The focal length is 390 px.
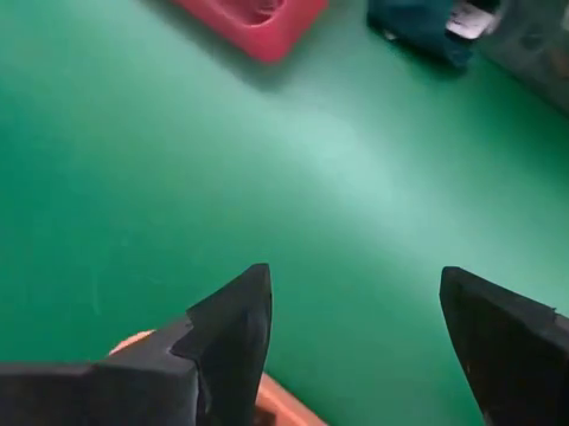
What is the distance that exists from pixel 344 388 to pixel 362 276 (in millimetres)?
87

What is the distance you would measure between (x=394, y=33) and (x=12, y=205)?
13.60 inches

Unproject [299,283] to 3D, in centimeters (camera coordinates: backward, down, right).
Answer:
(-30.4, 5.6, 1.2)

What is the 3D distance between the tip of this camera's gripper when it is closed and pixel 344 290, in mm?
198

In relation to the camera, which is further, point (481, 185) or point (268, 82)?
point (268, 82)

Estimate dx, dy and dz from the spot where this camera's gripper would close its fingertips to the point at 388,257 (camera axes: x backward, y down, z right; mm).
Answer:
(-189, 16, 61)

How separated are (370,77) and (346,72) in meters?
0.020

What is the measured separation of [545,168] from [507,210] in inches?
1.81

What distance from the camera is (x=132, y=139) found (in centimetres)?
33.2

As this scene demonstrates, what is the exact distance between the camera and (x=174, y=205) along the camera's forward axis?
0.322 meters

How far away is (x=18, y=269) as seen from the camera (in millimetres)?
334

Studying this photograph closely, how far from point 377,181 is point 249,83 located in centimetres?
13.4

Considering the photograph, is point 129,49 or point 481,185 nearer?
point 481,185

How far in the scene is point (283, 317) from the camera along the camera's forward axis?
0.303 m

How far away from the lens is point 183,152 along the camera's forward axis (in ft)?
1.069

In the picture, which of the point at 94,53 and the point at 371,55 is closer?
the point at 371,55

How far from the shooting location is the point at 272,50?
0.992ft

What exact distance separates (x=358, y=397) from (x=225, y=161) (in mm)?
214

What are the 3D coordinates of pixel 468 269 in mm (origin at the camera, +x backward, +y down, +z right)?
(-288, 44, 145)

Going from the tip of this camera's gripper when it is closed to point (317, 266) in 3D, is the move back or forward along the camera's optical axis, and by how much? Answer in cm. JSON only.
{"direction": "forward", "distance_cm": 19.6}

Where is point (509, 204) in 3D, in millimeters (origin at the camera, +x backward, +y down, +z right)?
(-288, -7, 178)

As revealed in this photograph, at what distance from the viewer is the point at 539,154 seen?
0.944 ft

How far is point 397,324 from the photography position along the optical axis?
11.46 inches

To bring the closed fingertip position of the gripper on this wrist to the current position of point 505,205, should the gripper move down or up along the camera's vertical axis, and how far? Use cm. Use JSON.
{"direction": "up", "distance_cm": 2.5}

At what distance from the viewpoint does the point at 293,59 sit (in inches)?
12.66
